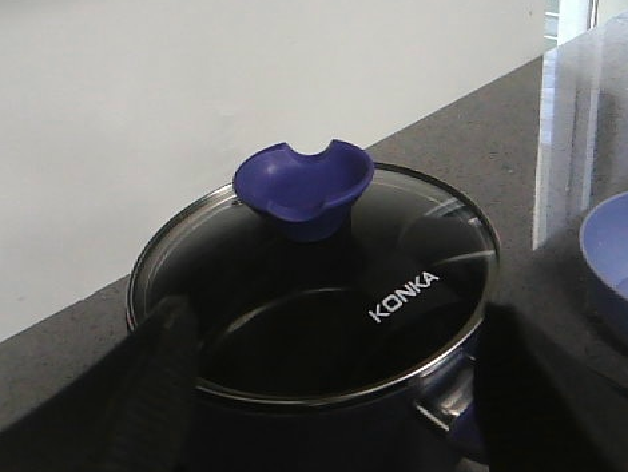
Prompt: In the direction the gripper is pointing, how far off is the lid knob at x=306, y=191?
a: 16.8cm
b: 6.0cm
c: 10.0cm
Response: a

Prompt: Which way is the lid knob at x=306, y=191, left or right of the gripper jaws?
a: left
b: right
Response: a

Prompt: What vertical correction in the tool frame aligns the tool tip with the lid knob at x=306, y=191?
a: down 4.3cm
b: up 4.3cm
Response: a

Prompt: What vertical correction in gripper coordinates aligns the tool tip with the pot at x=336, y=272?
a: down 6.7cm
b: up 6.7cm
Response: a

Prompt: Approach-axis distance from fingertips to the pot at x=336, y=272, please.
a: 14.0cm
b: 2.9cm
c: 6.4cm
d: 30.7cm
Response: a

